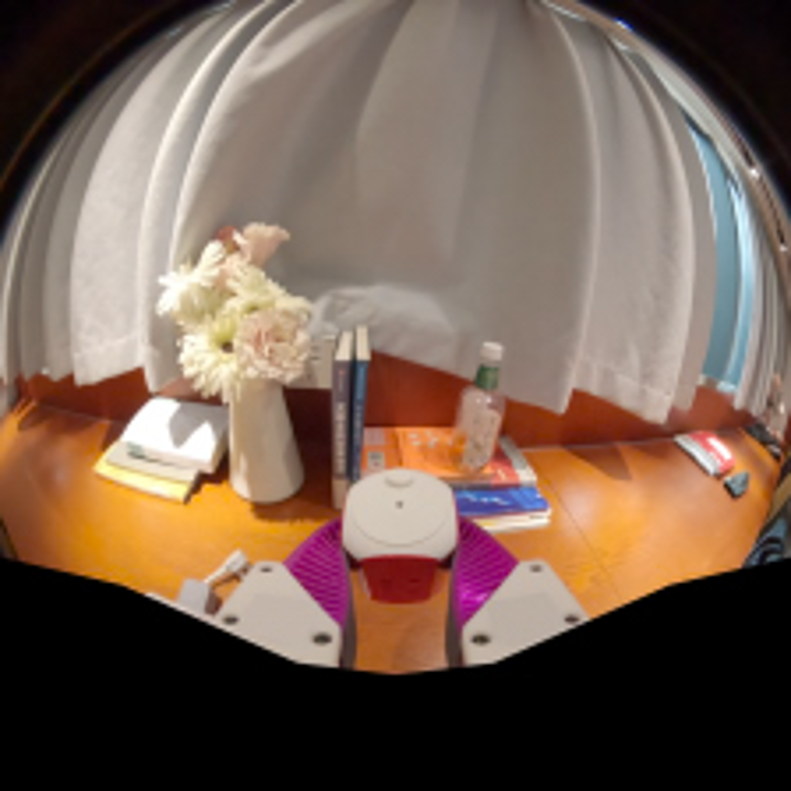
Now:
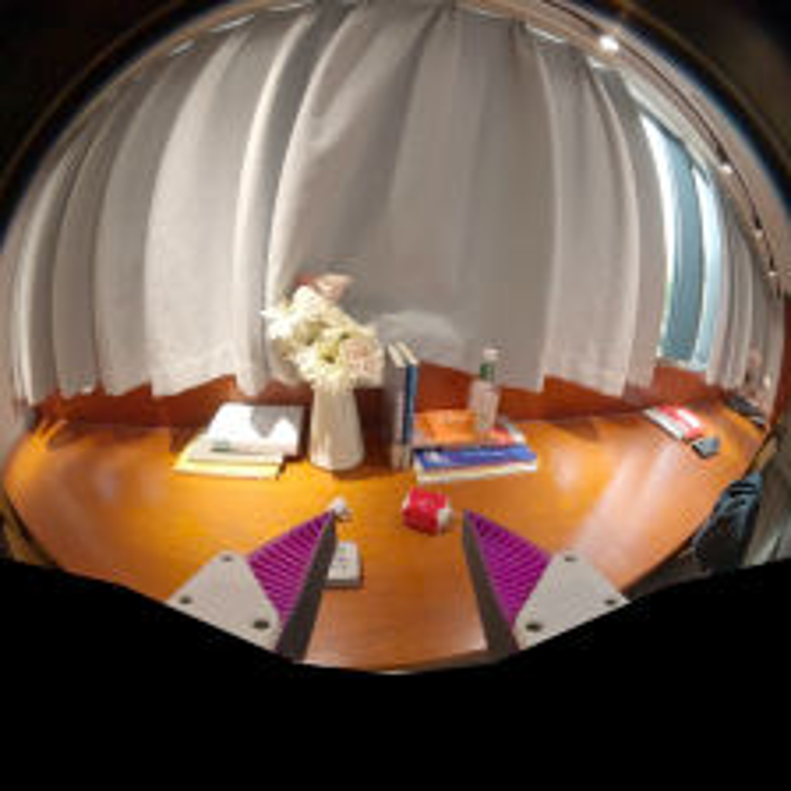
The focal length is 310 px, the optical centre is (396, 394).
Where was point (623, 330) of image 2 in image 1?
[674, 333]
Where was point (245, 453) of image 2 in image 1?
[157, 463]
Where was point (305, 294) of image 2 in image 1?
[210, 251]
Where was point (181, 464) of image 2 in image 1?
[101, 466]
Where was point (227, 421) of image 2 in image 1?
[147, 421]
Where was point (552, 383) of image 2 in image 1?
[579, 399]
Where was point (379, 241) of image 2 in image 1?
[339, 186]
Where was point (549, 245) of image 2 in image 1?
[583, 198]
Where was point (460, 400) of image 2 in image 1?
[447, 416]
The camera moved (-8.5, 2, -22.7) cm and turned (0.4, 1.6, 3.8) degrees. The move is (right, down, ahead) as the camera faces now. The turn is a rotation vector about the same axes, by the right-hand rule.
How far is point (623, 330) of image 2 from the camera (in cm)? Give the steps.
In image 1: (674, 333)
Lens distortion: too large to triangulate
Depth ≈ 62.2 cm
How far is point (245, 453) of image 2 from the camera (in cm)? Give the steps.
In image 1: (157, 463)
Lens distortion: too large to triangulate
Depth ≈ 62.5 cm
